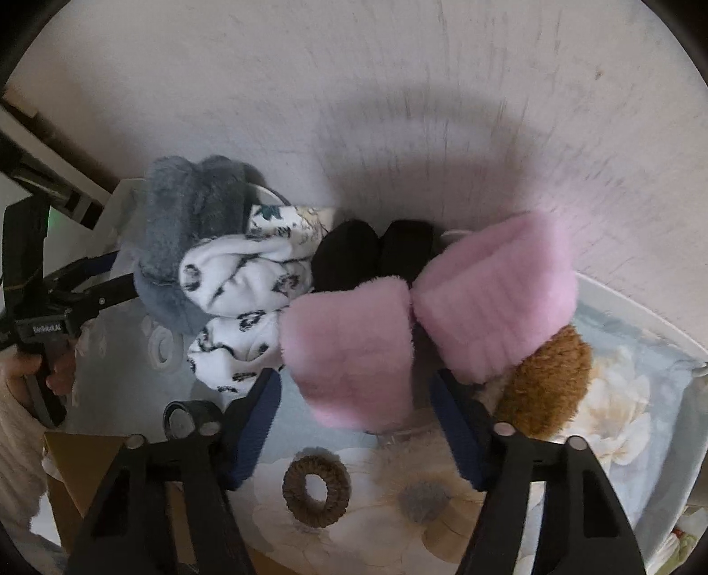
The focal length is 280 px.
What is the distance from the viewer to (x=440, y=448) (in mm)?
119

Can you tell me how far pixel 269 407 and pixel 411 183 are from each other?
101 millimetres

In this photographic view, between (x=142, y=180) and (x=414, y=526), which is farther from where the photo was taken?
(x=142, y=180)

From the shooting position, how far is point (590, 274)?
9.5 centimetres

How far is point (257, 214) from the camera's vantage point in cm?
15.3

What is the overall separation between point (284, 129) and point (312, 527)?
0.205 metres

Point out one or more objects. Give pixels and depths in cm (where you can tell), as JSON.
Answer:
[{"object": "tape roll", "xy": [190, 417], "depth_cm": 13.1}, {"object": "brown hair tie", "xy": [316, 490]}, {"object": "grey pompom", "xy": [423, 502], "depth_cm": 11.1}, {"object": "floral cloth", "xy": [623, 401]}]

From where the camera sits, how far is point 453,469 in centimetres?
11.4

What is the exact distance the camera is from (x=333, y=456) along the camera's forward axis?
0.421 ft

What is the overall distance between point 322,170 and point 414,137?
0.051 meters

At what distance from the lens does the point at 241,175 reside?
0.126m

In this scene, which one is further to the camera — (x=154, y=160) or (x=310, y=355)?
(x=154, y=160)

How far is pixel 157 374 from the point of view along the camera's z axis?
166 millimetres

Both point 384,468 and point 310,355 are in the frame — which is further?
point 384,468

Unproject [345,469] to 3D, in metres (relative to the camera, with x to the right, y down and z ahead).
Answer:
(-0.004, 0.097, 0.125)

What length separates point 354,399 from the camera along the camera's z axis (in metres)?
0.098

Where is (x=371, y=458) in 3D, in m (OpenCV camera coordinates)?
(0.009, 0.089, 0.125)

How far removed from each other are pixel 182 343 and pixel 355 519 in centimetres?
16.2
